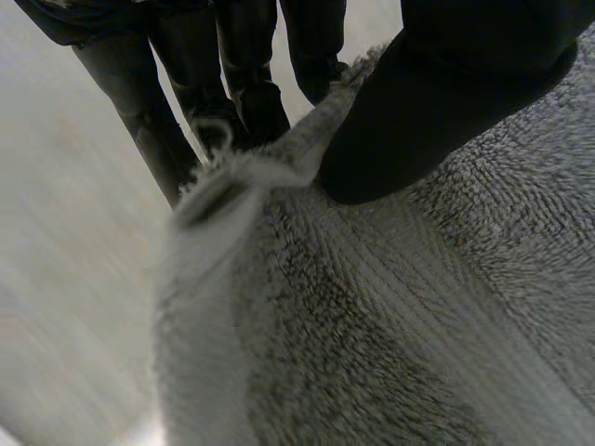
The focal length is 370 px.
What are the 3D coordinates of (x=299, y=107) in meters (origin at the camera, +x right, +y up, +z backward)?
(0.002, 0.202, -0.619)

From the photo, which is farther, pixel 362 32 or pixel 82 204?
pixel 362 32

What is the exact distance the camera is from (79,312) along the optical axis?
0.531m

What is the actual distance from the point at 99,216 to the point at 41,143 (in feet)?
0.414

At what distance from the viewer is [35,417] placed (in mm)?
519

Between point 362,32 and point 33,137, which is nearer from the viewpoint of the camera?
point 33,137

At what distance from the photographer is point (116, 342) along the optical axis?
21.51 inches

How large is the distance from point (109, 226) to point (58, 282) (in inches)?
4.15

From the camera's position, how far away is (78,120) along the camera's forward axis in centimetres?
52.3

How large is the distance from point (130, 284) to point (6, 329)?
0.169 meters

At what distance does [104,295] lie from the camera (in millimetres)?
540

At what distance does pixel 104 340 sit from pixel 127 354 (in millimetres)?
40

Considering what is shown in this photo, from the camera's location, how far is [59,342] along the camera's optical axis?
0.524m

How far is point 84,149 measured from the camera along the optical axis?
0.525 metres

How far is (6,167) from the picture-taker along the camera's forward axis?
19.65 inches

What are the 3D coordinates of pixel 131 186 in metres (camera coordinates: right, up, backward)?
(-0.250, 0.060, -0.545)

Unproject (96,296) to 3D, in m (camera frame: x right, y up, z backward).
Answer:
(-0.299, -0.105, -0.536)

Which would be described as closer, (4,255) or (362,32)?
(4,255)

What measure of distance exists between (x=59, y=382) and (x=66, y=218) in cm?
23.9

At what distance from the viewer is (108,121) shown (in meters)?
0.534

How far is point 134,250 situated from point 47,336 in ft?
0.555
